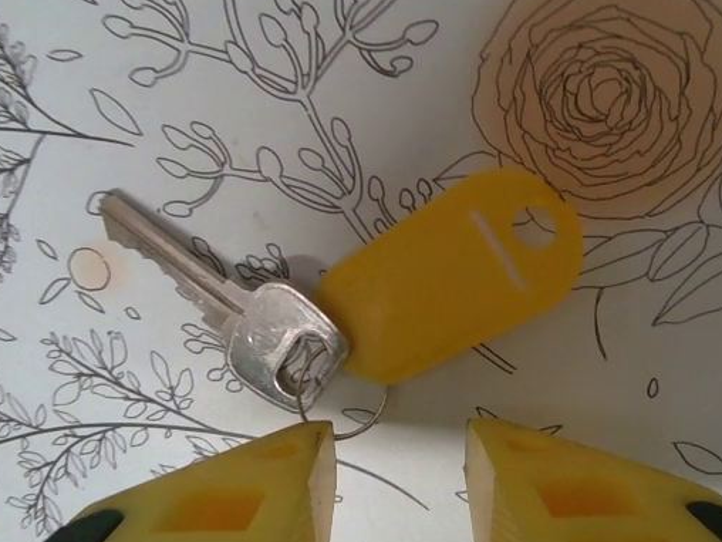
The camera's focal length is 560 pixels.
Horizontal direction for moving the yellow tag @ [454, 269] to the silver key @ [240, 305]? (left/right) left
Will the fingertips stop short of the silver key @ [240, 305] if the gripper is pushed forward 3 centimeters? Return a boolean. False
